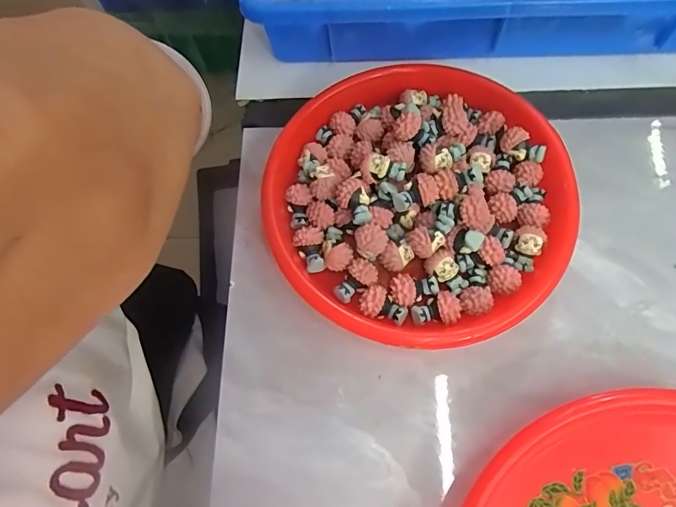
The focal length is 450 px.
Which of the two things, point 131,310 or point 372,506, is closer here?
point 372,506

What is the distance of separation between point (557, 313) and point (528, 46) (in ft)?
0.67

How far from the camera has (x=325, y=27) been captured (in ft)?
1.04

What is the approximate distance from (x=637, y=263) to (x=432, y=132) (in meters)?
0.16

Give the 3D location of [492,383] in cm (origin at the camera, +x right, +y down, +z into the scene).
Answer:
(9.4, 8.0, 27.0)

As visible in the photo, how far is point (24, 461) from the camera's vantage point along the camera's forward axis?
0.20 meters

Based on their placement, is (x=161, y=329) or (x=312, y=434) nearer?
(x=312, y=434)

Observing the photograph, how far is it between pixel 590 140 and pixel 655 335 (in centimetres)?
14.6

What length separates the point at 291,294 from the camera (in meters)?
0.30

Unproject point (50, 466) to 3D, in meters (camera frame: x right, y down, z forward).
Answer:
(-0.134, 0.099, 0.216)

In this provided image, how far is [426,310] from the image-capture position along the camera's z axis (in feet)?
0.90

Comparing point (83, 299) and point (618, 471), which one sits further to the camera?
point (618, 471)

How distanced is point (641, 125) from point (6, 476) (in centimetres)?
43.3

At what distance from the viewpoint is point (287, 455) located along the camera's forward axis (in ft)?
0.87

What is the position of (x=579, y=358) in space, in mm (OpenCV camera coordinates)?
(149, 65, 272)

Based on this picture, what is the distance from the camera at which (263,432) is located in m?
0.27

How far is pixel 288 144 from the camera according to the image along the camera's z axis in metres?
0.31

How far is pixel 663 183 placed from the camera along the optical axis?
1.011ft

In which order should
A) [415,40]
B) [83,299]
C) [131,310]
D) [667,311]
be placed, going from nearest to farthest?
[83,299] → [667,311] → [415,40] → [131,310]

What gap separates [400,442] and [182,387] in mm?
233

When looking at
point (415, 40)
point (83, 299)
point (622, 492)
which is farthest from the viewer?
point (415, 40)

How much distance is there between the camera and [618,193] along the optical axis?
311 mm

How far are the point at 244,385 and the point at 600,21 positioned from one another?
348 mm
